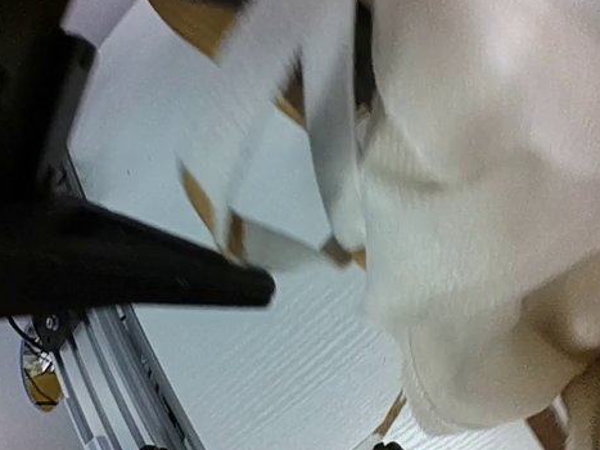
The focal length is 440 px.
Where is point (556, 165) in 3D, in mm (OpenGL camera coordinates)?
(57, 14, -86)

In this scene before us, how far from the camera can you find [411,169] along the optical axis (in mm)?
98

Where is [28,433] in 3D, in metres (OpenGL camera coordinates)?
(-0.291, -0.224, -0.376)

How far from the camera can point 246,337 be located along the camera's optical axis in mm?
285

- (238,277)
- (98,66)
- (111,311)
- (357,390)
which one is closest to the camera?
(238,277)

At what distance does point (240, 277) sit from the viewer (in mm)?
112

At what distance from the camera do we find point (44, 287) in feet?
0.276

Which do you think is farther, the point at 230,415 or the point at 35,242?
the point at 230,415

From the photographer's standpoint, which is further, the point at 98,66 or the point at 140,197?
the point at 98,66

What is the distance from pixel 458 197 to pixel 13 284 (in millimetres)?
100

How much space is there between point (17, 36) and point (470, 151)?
0.104 metres

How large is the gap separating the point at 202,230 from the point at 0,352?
33.7cm

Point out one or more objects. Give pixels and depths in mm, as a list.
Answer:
- cushion (501, 190): 91 mm

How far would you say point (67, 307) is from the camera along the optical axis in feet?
0.287

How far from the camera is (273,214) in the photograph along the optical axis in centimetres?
29.4

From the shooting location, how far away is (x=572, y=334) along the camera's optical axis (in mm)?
111

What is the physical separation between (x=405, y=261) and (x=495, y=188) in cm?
2.8

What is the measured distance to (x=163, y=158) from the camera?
356mm
